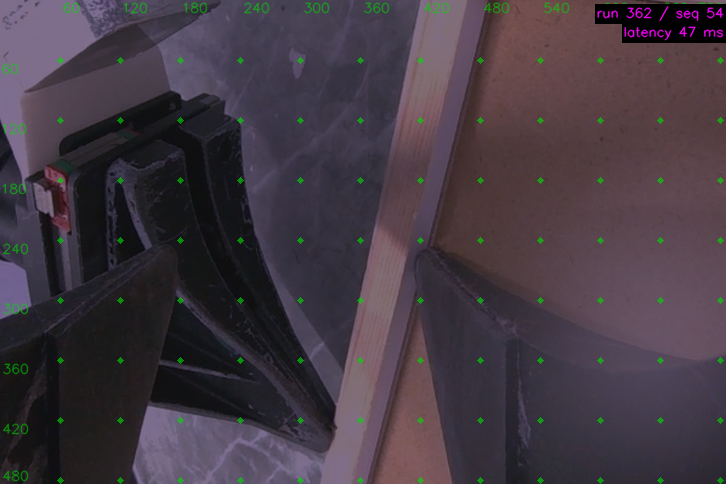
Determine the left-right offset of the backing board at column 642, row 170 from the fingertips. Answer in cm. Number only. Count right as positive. 7.4
